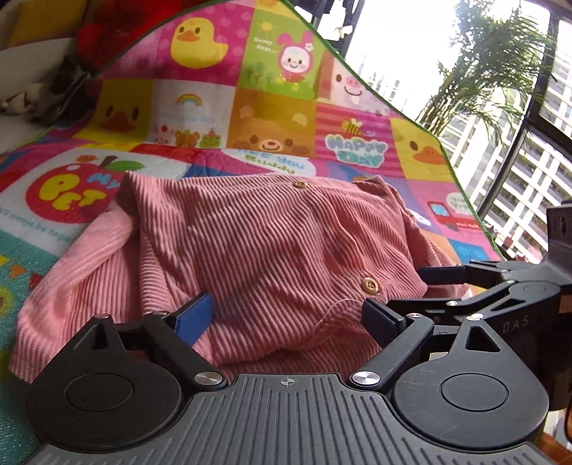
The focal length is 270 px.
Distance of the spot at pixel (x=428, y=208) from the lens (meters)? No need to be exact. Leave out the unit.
0.46
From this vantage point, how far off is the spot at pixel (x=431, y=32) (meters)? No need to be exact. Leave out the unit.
1.53
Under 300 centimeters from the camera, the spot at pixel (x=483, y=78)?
yes
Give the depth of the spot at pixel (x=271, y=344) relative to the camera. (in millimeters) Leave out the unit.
141
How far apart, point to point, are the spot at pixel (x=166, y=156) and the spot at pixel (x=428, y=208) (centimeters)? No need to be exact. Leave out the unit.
45
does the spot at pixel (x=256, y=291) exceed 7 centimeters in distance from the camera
yes
